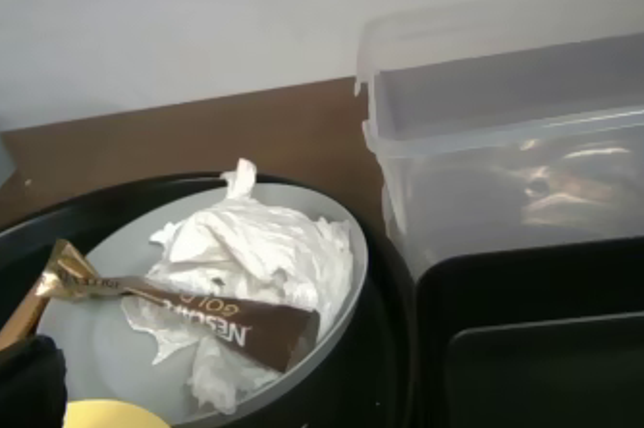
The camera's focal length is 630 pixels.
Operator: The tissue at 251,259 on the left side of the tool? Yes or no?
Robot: yes
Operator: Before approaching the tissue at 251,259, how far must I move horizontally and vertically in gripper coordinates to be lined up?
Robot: left 5.9 cm, down 12.5 cm
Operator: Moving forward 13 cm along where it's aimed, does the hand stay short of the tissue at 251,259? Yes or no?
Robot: yes
